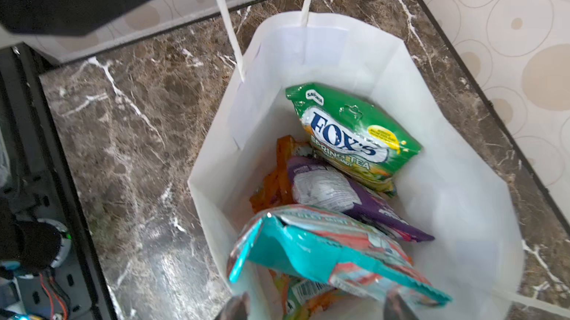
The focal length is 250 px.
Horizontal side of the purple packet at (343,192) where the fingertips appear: left
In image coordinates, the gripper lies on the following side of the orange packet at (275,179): right.
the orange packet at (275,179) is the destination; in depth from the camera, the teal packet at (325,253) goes farther
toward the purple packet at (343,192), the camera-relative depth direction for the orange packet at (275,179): closer
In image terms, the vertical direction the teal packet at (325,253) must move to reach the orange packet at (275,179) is up.
